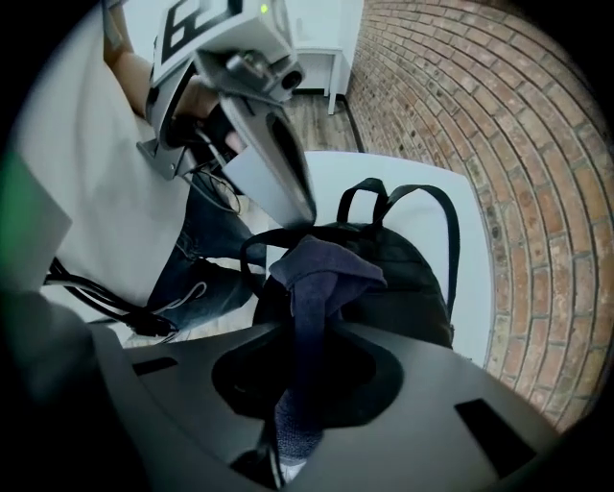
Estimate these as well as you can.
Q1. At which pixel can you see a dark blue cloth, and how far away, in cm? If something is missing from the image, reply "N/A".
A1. [321, 274], 10.6 cm

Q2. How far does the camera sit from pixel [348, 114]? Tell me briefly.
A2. That's 132.9 cm.

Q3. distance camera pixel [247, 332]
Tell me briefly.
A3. The depth is 7.5 cm.

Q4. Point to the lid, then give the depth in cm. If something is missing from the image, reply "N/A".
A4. N/A

